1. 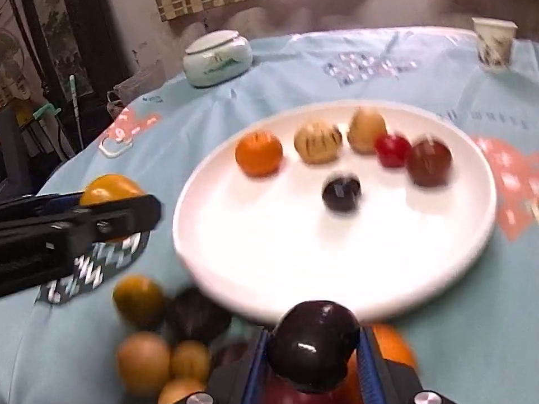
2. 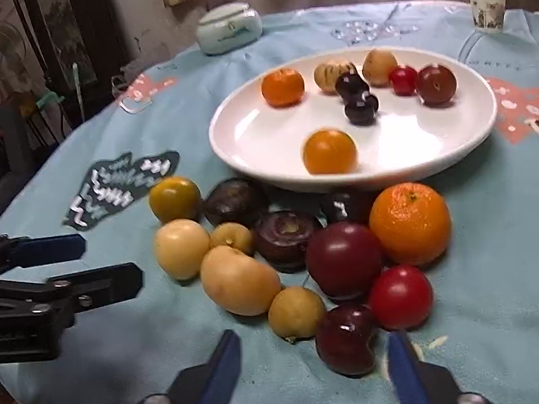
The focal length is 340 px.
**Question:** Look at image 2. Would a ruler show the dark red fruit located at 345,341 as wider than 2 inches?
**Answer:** no

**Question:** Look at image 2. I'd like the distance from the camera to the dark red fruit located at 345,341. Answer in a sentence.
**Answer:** Relative to the camera, the dark red fruit located at 345,341 sits at a depth of 5.9 inches.

